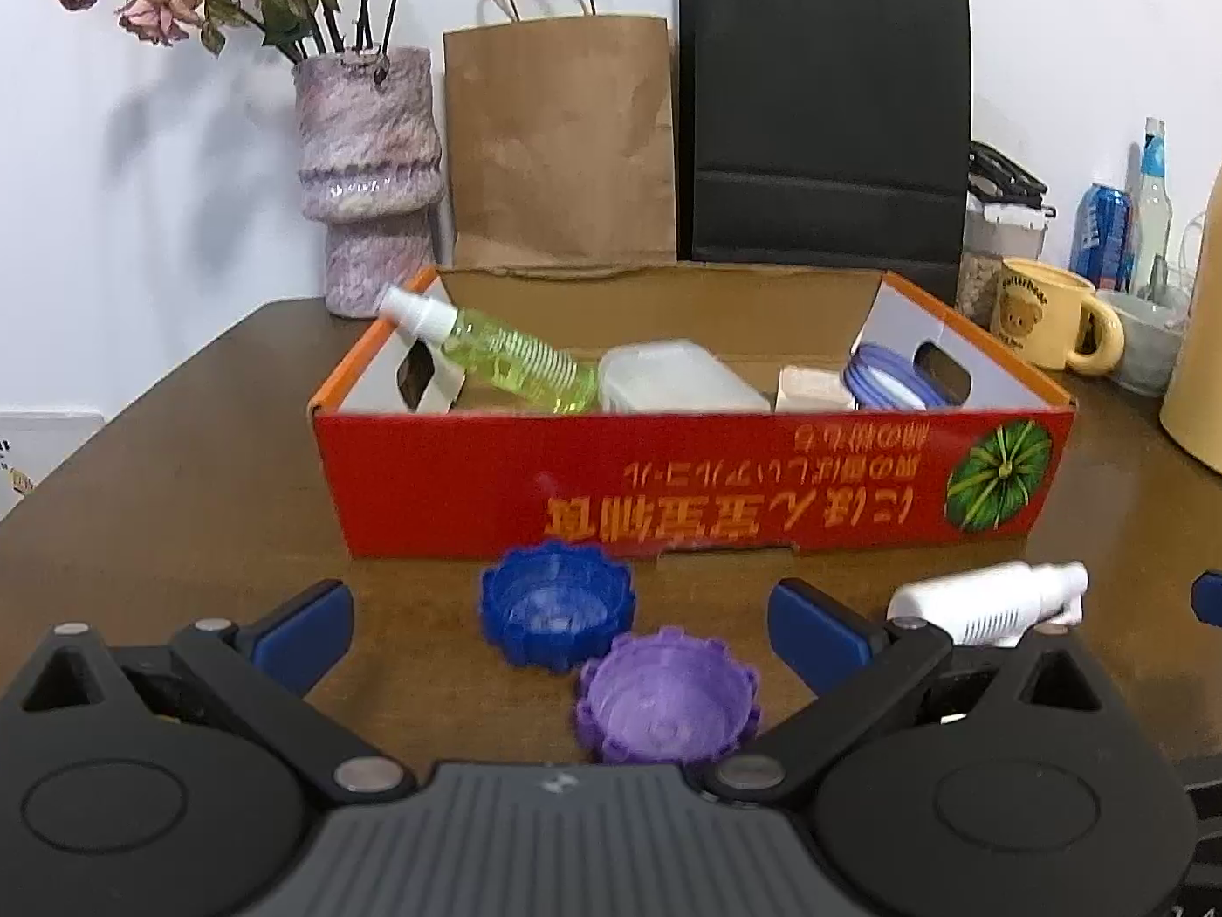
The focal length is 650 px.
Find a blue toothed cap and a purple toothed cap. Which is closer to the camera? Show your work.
Blue toothed cap: at (556, 613), depth ≈ 21.9 cm
Purple toothed cap: at (663, 706), depth ≈ 17.8 cm
Compare the depths: 17.8 < 21.9
Closer to the camera: purple toothed cap
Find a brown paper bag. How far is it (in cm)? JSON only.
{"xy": [561, 139], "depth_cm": 53.7}
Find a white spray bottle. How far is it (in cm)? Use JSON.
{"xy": [992, 601], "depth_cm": 19.2}
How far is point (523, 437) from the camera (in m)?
0.235
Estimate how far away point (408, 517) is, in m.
0.256
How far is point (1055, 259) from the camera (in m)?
0.603
